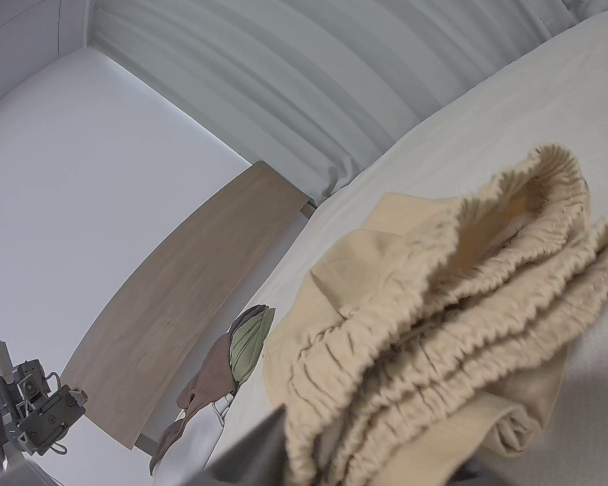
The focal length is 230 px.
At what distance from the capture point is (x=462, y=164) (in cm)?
25.4

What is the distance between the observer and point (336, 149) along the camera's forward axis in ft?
3.79

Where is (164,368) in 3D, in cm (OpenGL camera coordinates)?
(-56.2, -45.9, -76.2)

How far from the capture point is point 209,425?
1.018 ft

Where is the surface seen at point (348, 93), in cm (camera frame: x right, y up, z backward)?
(16.6, 64.2, -90.4)

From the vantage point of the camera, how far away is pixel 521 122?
0.642 feet

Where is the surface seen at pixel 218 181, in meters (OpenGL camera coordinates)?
(-0.484, 0.351, -1.303)

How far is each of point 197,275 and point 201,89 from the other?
1044 millimetres

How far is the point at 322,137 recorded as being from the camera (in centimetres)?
114.2

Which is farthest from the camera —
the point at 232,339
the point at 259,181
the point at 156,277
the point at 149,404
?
the point at 259,181

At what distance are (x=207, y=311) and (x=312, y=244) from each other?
1.847 feet

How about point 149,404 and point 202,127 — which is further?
point 202,127

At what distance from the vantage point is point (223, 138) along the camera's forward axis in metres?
1.36

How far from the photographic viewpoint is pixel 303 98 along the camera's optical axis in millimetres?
1037

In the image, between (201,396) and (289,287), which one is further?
(289,287)

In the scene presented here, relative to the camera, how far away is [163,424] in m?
0.67

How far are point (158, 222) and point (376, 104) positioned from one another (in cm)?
111.7

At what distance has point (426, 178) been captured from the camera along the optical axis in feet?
1.07

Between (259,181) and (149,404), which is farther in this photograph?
(259,181)

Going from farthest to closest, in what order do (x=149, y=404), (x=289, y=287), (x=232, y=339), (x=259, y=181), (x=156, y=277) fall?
1. (x=259, y=181)
2. (x=156, y=277)
3. (x=149, y=404)
4. (x=289, y=287)
5. (x=232, y=339)

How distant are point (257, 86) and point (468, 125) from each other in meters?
1.07

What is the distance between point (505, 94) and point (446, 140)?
162mm

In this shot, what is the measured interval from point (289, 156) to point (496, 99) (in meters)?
1.05
